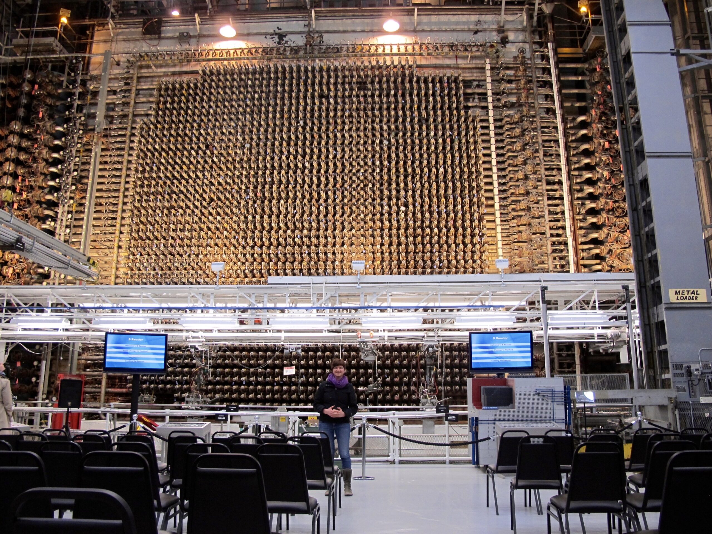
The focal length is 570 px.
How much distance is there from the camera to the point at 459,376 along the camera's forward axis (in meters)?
14.7

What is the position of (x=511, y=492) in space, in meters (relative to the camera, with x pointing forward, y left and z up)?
(4.52, -1.24, -1.80)

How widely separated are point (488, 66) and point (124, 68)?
11.4 meters

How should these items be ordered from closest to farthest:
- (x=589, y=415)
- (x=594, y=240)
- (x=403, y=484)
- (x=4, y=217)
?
(x=403, y=484)
(x=589, y=415)
(x=4, y=217)
(x=594, y=240)

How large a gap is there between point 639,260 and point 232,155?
11.6m

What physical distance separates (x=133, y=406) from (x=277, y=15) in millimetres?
13816

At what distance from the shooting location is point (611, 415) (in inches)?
320

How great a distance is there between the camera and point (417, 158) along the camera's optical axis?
52.6 feet

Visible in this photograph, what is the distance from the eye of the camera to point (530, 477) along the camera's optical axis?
4.66m

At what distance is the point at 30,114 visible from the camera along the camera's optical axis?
58.5 feet

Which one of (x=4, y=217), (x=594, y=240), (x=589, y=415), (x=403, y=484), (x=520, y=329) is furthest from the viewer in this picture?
(x=594, y=240)

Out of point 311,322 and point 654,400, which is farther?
point 311,322

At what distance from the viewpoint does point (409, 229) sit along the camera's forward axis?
1546 cm

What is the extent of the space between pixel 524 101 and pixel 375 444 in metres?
10.7

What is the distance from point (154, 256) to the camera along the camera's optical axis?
1619 cm

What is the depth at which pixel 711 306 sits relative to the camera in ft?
26.8

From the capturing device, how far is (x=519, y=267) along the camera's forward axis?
1538 centimetres

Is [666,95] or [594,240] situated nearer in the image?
[666,95]

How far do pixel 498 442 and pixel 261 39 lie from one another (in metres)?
15.2

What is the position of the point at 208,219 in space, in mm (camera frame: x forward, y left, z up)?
(16266, 4231, 1362)

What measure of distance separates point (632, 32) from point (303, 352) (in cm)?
1037

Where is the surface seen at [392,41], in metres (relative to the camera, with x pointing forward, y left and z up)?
(17.47, -1.12, 6.97)

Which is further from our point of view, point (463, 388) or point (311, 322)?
point (463, 388)
